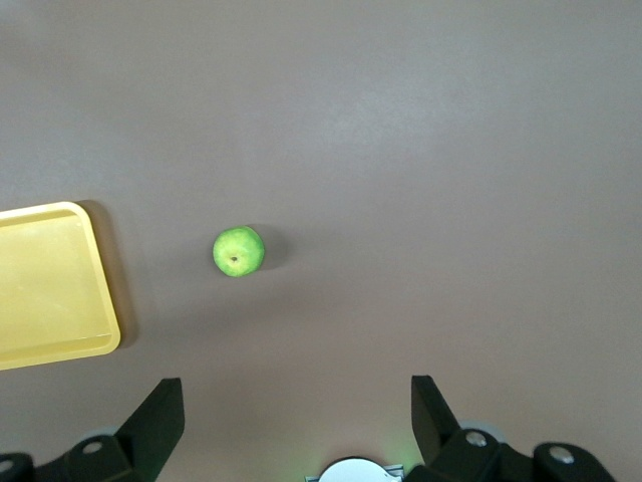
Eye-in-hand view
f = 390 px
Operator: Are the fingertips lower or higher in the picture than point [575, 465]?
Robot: In the picture, the fingertips appear higher than point [575, 465].
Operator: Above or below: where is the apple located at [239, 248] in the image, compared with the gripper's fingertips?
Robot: In the image, the apple located at [239, 248] is above the gripper's fingertips.
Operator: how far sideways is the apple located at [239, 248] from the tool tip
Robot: The left-right offset of the apple located at [239, 248] with respect to the end effector is 11.1 centimetres to the left.
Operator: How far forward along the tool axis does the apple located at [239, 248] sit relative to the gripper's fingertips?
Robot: Counting only the direction the gripper points, the apple located at [239, 248] is ahead of the jaw tips by 42.4 centimetres.
